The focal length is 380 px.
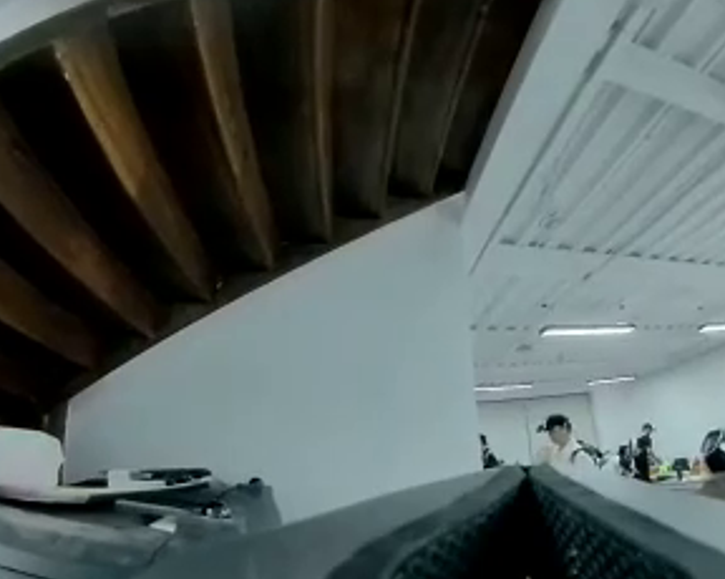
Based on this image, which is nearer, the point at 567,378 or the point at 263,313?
the point at 263,313

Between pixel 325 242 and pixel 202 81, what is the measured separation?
1009mm

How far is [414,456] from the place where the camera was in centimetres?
163.2

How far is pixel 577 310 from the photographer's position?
142.46 inches

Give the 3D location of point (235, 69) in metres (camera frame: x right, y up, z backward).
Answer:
(-0.366, 0.560, -0.971)

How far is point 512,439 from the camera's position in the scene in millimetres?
5003

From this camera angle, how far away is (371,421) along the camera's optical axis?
1.660m

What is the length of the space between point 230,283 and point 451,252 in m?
1.063

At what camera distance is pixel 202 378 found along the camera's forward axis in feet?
5.377

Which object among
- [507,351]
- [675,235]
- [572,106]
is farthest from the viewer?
[507,351]

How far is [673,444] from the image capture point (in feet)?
13.452

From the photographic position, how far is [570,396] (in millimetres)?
5136

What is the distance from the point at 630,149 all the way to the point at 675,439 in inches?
196.83

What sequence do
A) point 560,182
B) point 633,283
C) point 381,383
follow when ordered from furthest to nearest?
point 633,283 → point 560,182 → point 381,383

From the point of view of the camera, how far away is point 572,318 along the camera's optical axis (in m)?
3.780

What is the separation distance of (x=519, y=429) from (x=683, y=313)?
113.28 inches

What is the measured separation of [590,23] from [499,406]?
5173mm

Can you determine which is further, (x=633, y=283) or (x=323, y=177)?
(x=633, y=283)

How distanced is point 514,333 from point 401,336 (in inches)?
107.10

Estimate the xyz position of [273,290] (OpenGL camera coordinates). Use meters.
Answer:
(-0.394, -0.006, -1.773)

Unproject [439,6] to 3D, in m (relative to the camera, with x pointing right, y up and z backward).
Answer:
(0.173, 0.892, -1.029)

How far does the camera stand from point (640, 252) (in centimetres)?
257.8

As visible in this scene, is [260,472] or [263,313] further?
[263,313]
